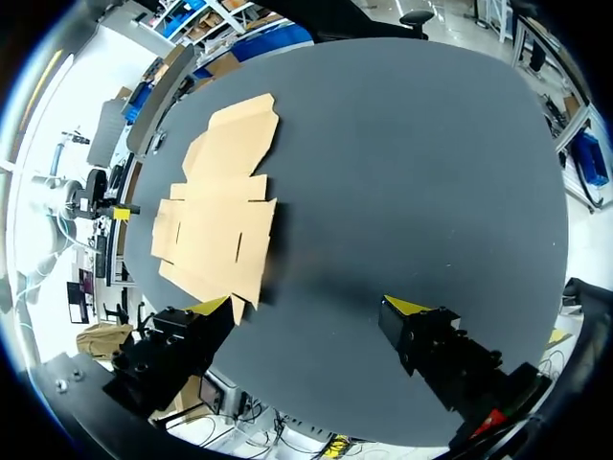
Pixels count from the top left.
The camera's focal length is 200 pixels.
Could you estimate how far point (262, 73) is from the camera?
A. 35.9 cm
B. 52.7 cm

A.

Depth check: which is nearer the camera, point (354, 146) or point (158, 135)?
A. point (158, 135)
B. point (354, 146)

B.

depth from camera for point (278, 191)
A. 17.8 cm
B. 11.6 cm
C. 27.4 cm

C.

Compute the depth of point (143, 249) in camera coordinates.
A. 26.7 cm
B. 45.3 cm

B.

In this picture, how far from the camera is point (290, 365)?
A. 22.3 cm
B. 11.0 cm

A.

